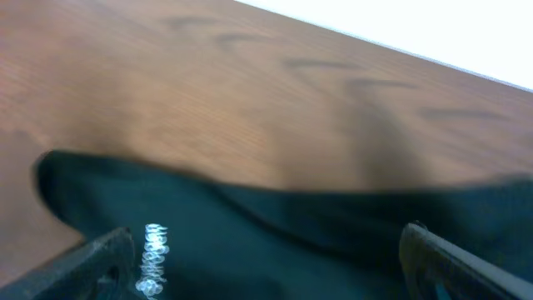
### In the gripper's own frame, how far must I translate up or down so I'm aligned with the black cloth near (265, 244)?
0.133 meters down

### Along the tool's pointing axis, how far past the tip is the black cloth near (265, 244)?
0.139 meters

